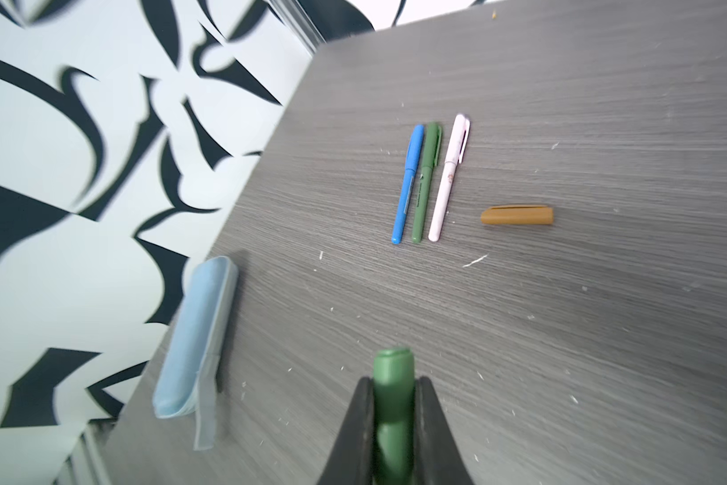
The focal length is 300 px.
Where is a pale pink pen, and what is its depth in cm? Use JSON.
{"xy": [455, 149], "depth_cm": 31.9}
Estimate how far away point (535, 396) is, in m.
0.209
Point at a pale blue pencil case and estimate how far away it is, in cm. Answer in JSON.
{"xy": [185, 391], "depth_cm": 33.7}
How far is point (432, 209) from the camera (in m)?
0.314
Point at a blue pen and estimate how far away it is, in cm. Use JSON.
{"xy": [414, 147], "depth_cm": 34.8}
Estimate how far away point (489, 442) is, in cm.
21.0
